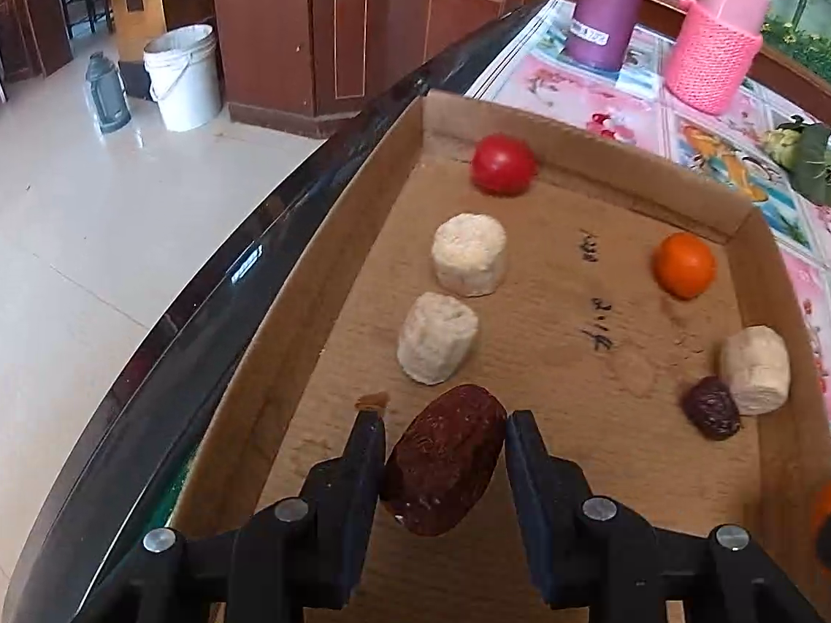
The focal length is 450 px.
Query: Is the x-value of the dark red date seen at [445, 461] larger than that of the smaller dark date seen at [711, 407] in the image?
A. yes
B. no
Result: B. no
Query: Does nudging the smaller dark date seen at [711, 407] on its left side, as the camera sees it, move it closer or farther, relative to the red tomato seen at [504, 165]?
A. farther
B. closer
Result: A. farther
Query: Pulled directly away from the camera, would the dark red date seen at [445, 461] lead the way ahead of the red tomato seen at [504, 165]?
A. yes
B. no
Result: B. no
